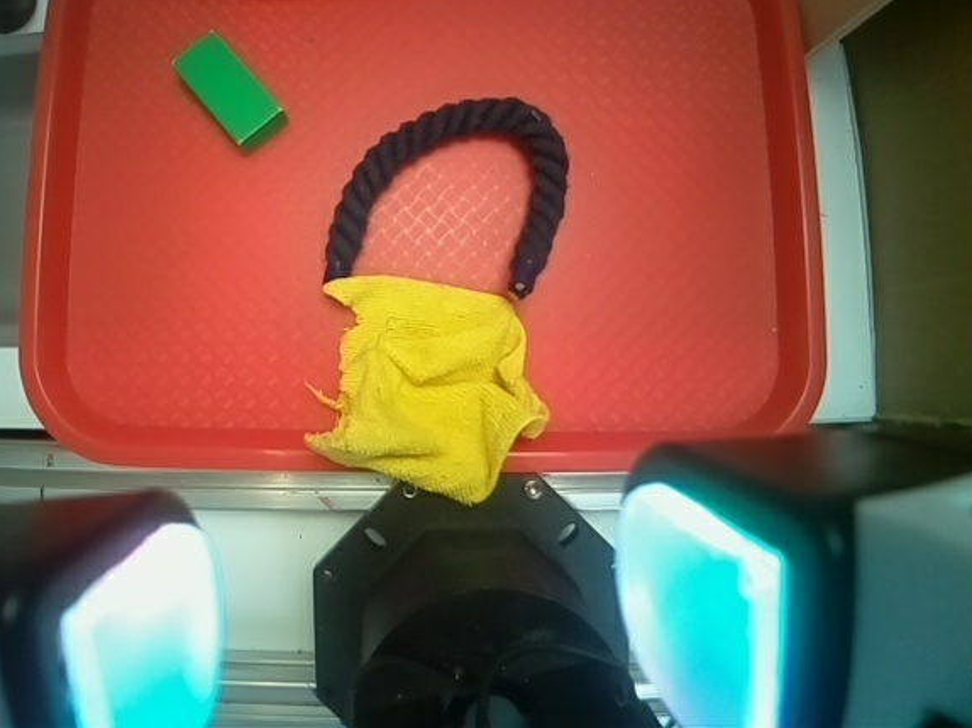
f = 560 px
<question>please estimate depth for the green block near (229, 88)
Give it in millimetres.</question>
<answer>276 mm</answer>
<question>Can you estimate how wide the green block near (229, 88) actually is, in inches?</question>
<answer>1.2 in</answer>
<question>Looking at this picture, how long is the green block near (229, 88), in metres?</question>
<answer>0.063 m</answer>
